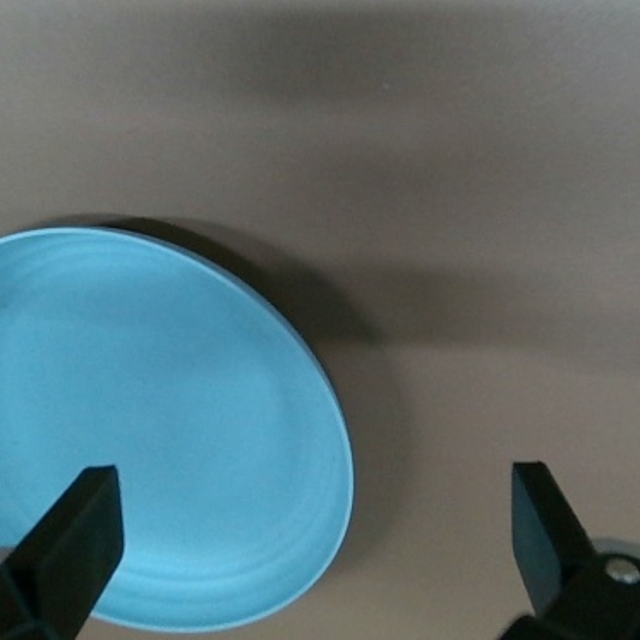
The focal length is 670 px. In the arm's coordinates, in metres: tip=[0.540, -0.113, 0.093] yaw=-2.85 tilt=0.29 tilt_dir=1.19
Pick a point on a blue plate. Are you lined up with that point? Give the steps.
Blue plate: at (67, 349)
Where the gripper would land: (381, 293)
Error right in the image ≈ -0.140 m
Error up in the image ≈ -0.036 m
Image right, in the arm's axes = (cos(yaw), sin(yaw)) = (cos(-2.85), sin(-2.85)) = (-0.958, -0.287)
Image up, in the arm's axes = (-sin(yaw), cos(yaw)) = (0.287, -0.958)
Move = error right × image right + error up × image up = -0.140 × (-0.958, -0.287) + (-0.036) × (0.287, -0.958) = (0.124, 0.075) m
Target = tip + move = (0.540, -0.113) + (0.124, 0.075) = (0.664, -0.038) m
Length of the move = √(0.124² + 0.075²) = 0.145 m
Lined up (within 0.02 m)? 0.145 ≥ 0.02, so no
